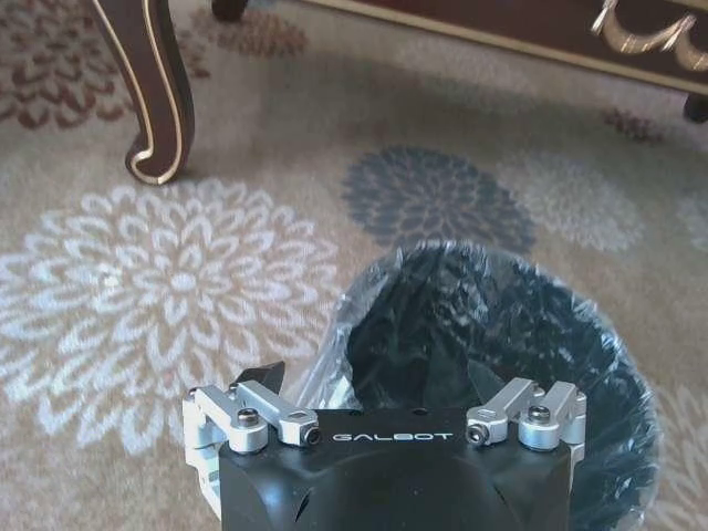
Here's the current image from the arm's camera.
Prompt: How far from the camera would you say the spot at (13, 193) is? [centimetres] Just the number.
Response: 61.0

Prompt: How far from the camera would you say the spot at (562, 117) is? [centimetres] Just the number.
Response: 122.0

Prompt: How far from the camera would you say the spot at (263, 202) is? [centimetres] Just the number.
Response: 71.2

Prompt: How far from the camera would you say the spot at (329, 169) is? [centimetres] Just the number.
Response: 81.1

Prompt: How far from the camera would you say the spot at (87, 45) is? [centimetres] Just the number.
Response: 90.6

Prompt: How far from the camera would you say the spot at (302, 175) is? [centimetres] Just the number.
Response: 78.3

